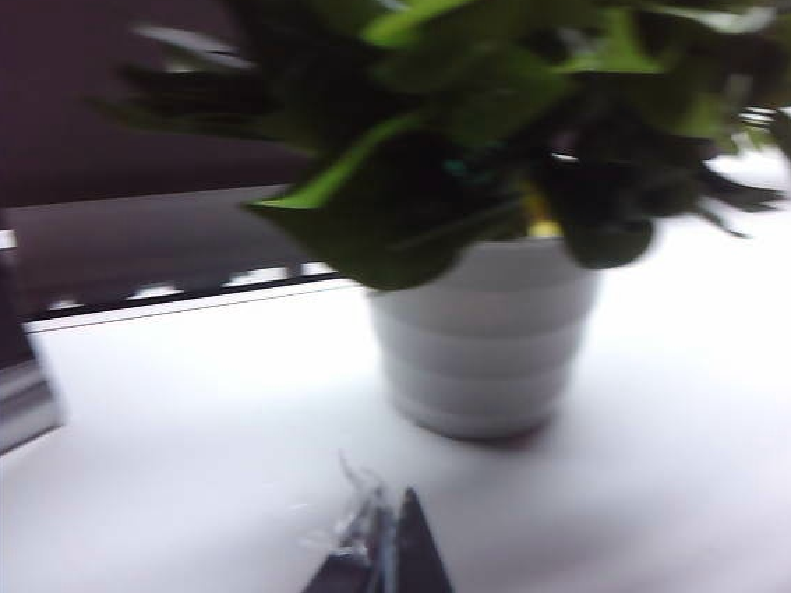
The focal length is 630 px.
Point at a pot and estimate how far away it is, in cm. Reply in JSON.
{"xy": [479, 342], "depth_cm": 31.4}
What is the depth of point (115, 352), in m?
0.433
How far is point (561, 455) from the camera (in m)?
0.350
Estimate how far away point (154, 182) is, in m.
0.567
